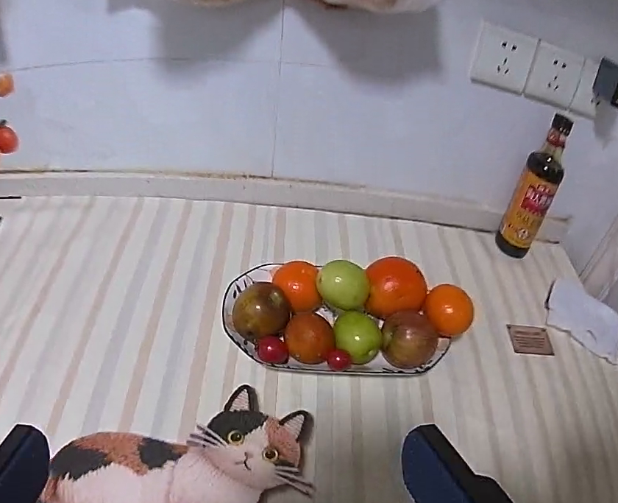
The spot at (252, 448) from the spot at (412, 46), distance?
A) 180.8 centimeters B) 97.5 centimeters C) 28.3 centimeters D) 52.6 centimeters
D
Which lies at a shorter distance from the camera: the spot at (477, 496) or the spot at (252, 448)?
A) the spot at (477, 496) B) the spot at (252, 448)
A
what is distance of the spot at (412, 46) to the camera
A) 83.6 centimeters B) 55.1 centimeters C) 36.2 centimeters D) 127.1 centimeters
B
